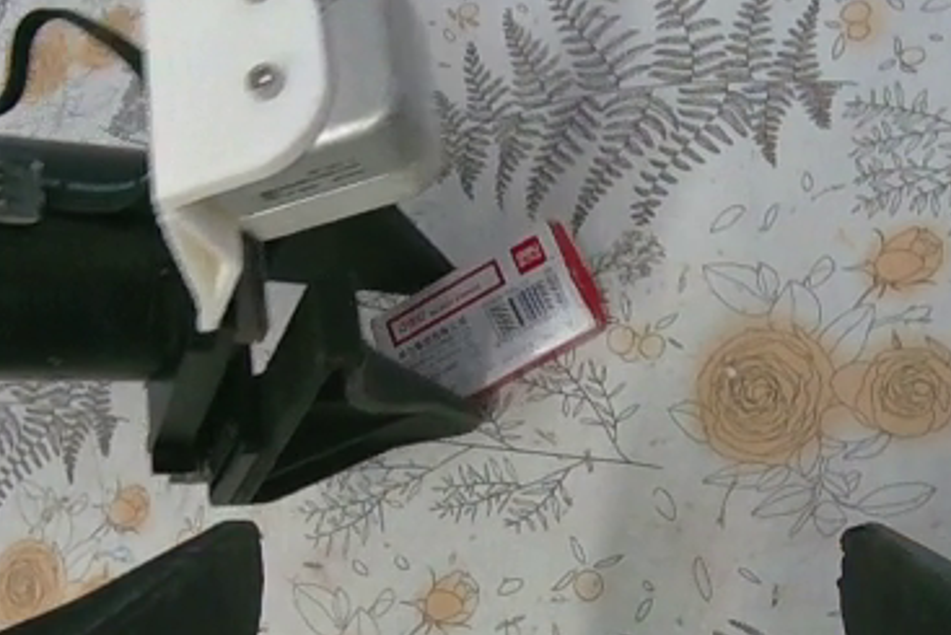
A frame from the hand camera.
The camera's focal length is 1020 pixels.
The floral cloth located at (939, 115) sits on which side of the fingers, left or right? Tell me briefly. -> Confirmed: right.
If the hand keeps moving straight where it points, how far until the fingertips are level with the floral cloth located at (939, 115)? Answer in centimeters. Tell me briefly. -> Around 18.0 cm to go.
